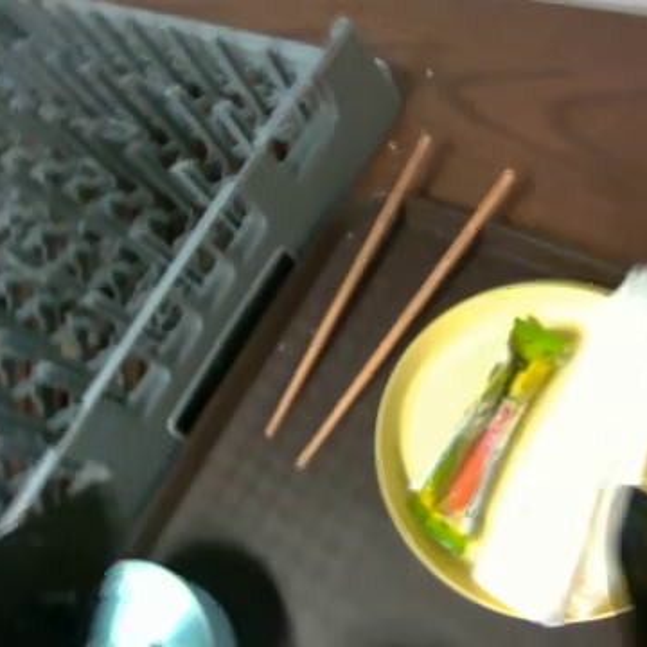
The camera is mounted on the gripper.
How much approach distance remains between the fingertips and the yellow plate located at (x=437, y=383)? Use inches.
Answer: Roughly 9.7 inches.
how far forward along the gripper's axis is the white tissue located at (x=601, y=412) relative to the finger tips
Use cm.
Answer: The white tissue located at (x=601, y=412) is 19.0 centimeters ahead.
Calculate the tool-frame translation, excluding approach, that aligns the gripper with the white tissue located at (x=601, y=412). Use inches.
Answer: Aligning the claw with the white tissue located at (x=601, y=412) in the gripper frame takes 5.0 inches right and 4.0 inches down.
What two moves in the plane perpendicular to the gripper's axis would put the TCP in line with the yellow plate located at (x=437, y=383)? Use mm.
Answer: The sideways and vertical offset from the gripper's axis to the yellow plate located at (x=437, y=383) is 48 millimeters right and 117 millimeters down.
